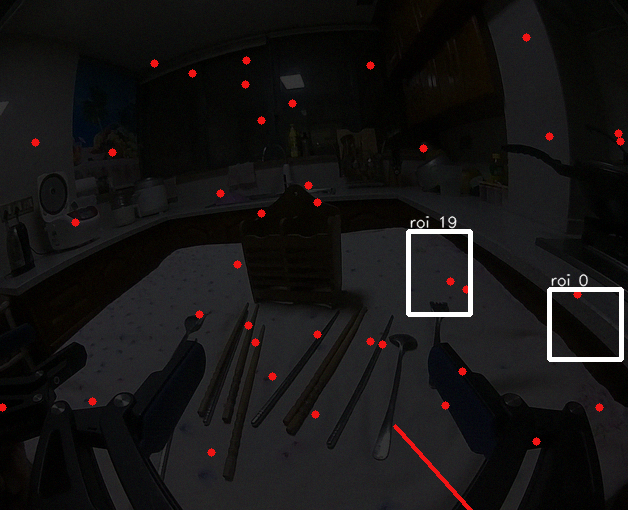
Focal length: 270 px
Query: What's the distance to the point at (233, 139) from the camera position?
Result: 2044 mm
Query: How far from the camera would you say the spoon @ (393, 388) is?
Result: 234 mm
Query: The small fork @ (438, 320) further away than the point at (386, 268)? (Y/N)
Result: N
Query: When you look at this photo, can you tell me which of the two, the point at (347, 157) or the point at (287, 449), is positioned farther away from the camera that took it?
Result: the point at (347, 157)
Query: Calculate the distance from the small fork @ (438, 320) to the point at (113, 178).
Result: 2411 mm
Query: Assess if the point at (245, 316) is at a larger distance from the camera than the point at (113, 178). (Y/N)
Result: N
